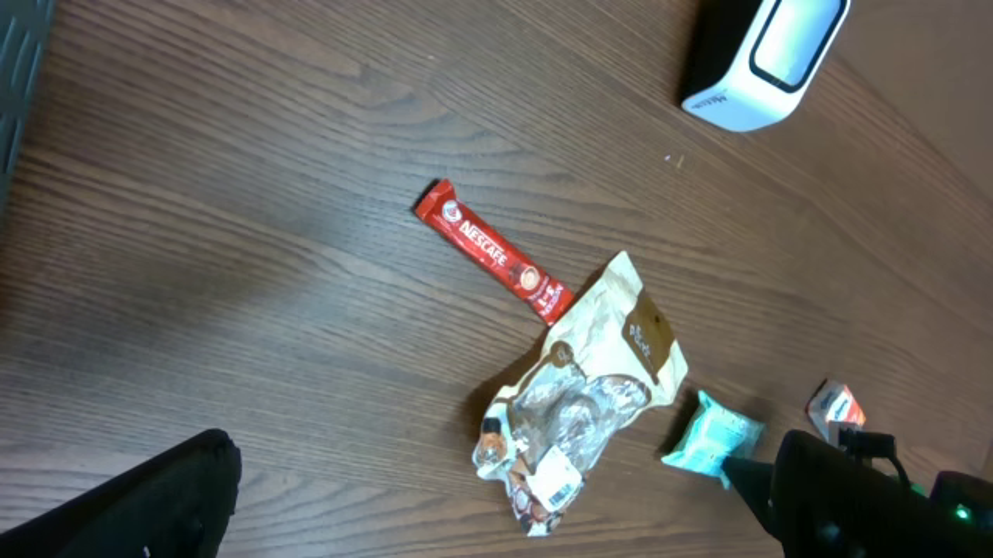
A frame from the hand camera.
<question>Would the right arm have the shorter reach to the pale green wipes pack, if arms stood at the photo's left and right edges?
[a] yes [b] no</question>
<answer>[a]</answer>
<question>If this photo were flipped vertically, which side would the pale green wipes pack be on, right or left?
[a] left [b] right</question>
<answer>[b]</answer>
